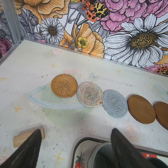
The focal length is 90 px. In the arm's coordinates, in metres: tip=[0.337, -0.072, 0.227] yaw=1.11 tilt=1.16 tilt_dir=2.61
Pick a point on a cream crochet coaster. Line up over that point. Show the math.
Cream crochet coaster: pixel (89, 94)
Where the gripper would land: (62, 153)
Offset right in the image: about 0.090 m
Offset up in the image: about 0.175 m
Image right, in the arm's axes = (cos(yaw), sin(yaw)) = (cos(1.11), sin(1.11)) = (0.445, 0.896)
Image up, in the arm's axes = (-sin(yaw), cos(yaw)) = (-0.896, 0.445)
Move = offset right * image right + offset up * image up = 0.090 * (0.445, 0.896) + 0.175 * (-0.896, 0.445) = (-0.117, 0.159) m
Target = tip + move = (0.337, -0.072) + (-0.117, 0.159) = (0.220, 0.087) m
Length of the move = sqrt((-0.117)^2 + 0.159^2) = 0.197 m
Already lined up (within 0.02 m)? 0.197 >= 0.02, so no
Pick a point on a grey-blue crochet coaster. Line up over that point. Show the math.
Grey-blue crochet coaster: pixel (115, 103)
Where the gripper would land: (62, 153)
Offset right in the image: about 0.190 m
Offset up in the image: about 0.147 m
Image right, in the arm's axes = (cos(yaw), sin(yaw)) = (cos(1.11), sin(1.11)) = (0.445, 0.896)
Image up, in the arm's axes = (-sin(yaw), cos(yaw)) = (-0.896, 0.445)
Move = offset right * image right + offset up * image up = 0.190 * (0.445, 0.896) + 0.147 * (-0.896, 0.445) = (-0.047, 0.236) m
Target = tip + move = (0.337, -0.072) + (-0.047, 0.236) = (0.290, 0.164) m
Length of the move = sqrt((-0.047)^2 + 0.236^2) = 0.241 m
Already lined up (within 0.02 m)? 0.241 >= 0.02, so no
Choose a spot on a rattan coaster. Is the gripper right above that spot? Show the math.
Rattan coaster: pixel (64, 85)
Where the gripper would land: (62, 153)
Offset right in the image: about -0.011 m (as if seen from straight overhead; perspective puts the point's pixel right of the landing spot)
Offset up in the image: about 0.205 m
Image right, in the arm's axes = (cos(yaw), sin(yaw)) = (cos(1.11), sin(1.11)) = (0.445, 0.896)
Image up, in the arm's axes = (-sin(yaw), cos(yaw)) = (-0.896, 0.445)
Move = offset right * image right + offset up * image up = -0.011 * (0.445, 0.896) + 0.205 * (-0.896, 0.445) = (-0.189, 0.081) m
Target = tip + move = (0.337, -0.072) + (-0.189, 0.081) = (0.148, 0.009) m
Length of the move = sqrt((-0.189)^2 + 0.081^2) = 0.206 m
Lined up (within 0.02 m)? 0.206 >= 0.02, so no
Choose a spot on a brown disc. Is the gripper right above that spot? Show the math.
Brown disc: pixel (141, 109)
Where the gripper would land: (62, 153)
Offset right in the image: about 0.294 m
Offset up in the image: about 0.132 m
Image right, in the arm's axes = (cos(yaw), sin(yaw)) = (cos(1.11), sin(1.11)) = (0.445, 0.896)
Image up, in the arm's axes = (-sin(yaw), cos(yaw)) = (-0.896, 0.445)
Move = offset right * image right + offset up * image up = 0.294 * (0.445, 0.896) + 0.132 * (-0.896, 0.445) = (0.013, 0.322) m
Target = tip + move = (0.337, -0.072) + (0.013, 0.322) = (0.350, 0.250) m
Length of the move = sqrt(0.013^2 + 0.322^2) = 0.322 m
Lined up (within 0.02 m)? 0.322 >= 0.02, so no
